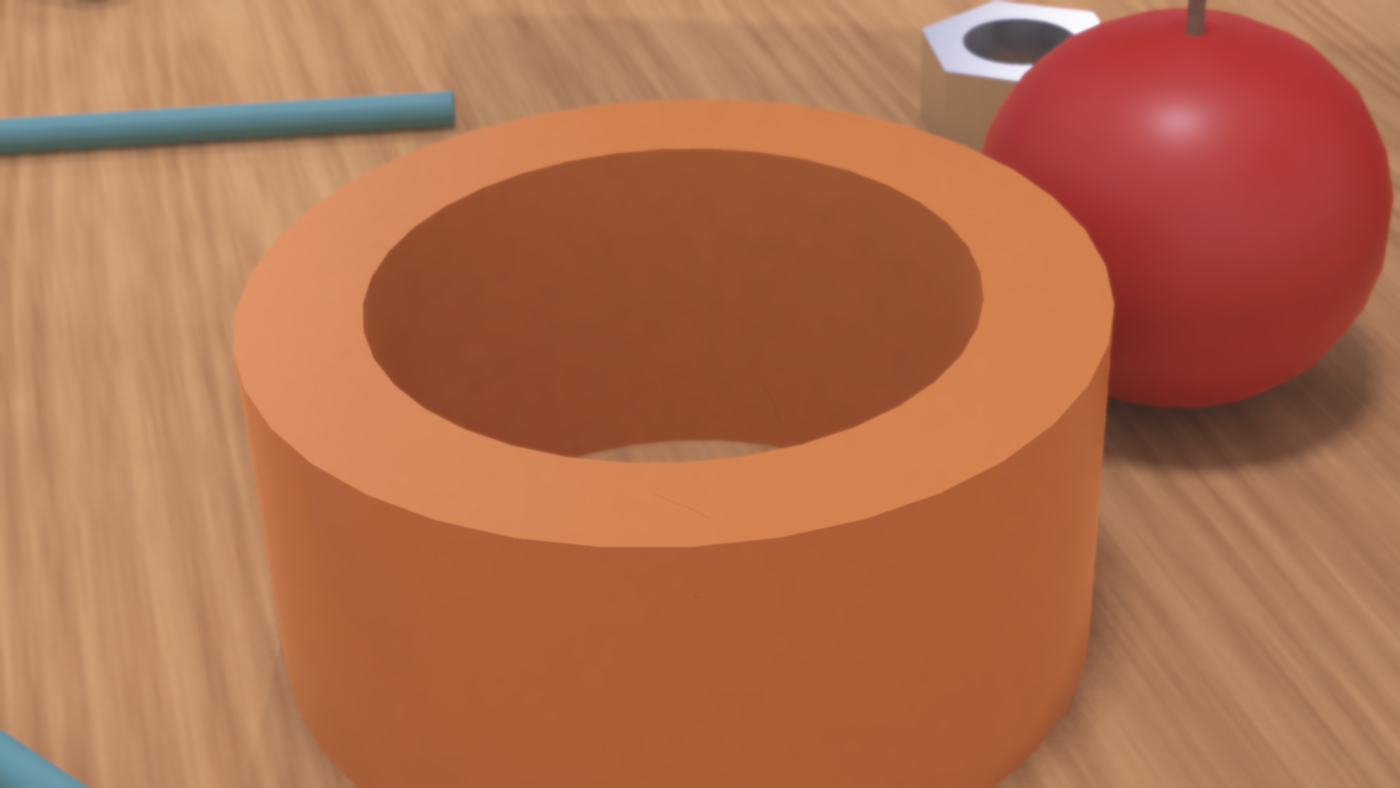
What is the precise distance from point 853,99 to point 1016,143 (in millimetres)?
114

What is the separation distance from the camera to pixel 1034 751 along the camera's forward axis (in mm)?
282

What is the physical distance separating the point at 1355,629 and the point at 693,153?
108 millimetres

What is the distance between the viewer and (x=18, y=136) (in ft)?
1.398

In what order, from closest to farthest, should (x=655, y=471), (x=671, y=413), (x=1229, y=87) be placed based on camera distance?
1. (x=655, y=471)
2. (x=1229, y=87)
3. (x=671, y=413)

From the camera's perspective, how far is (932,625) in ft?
0.838

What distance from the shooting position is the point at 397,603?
255 millimetres

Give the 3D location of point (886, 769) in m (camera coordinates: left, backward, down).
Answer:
(-0.021, -0.263, 0.043)

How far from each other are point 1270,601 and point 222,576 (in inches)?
5.57

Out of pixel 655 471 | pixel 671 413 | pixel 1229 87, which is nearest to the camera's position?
pixel 655 471

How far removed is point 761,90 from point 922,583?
0.679 ft

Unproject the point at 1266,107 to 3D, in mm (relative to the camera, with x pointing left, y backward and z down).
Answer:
(-77, -314, -39)

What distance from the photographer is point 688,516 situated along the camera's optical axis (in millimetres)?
244

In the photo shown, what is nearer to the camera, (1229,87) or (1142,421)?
(1229,87)

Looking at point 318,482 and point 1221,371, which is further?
point 1221,371

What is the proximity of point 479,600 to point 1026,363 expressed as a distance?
69 mm

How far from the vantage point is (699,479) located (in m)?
0.250

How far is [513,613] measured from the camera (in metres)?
0.248

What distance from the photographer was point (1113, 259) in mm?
315

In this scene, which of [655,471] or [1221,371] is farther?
[1221,371]

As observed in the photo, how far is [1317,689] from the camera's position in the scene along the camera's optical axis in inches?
11.43

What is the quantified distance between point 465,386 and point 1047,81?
9.3cm

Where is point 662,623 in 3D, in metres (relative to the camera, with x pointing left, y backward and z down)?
(0.004, -0.245, 0.024)
